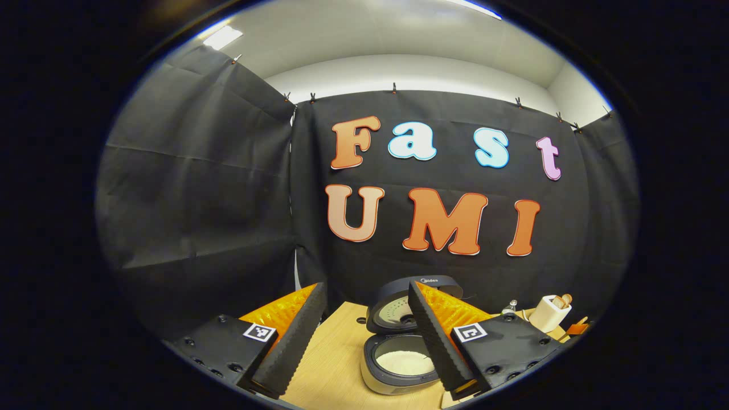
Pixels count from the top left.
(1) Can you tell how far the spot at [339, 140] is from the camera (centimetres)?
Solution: 99.1 centimetres
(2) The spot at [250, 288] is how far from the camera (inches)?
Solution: 26.3 inches
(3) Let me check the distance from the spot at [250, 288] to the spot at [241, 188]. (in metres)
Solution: 0.553 metres
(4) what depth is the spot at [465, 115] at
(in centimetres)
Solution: 76.2 centimetres
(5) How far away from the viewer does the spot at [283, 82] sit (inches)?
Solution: 45.0 inches
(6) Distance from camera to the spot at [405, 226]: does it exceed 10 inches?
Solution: yes
